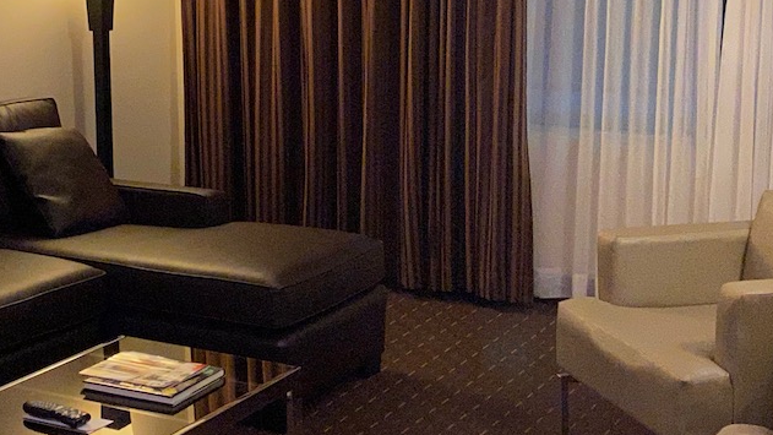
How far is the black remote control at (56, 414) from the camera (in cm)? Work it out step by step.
Edges: (22, 404), (88, 423)
True size across the line of sight ≈ 16.8 cm
Size in pixels = √((88 − 22)² + (423 − 404)²) = 69 px
Focal length ≈ 1320 px
Depth = focal length × true size / size in pixels = 1320 × 16.8 / 69 = 321.4 cm
